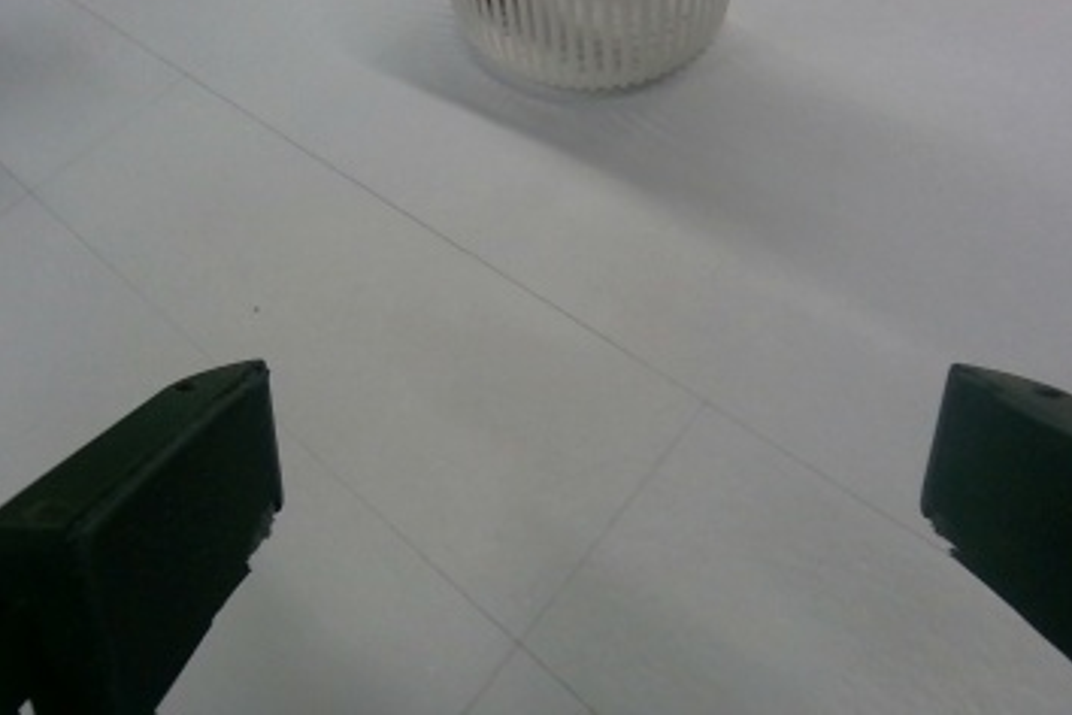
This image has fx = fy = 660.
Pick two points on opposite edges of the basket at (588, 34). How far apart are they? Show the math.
Actual span ≈ 10.9 cm
Opposite edges: (464, 40), (713, 40)
Span in pixels = 713 - 464 = 249 px
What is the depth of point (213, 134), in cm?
30.5
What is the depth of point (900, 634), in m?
0.171
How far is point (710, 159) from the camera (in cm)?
25.7
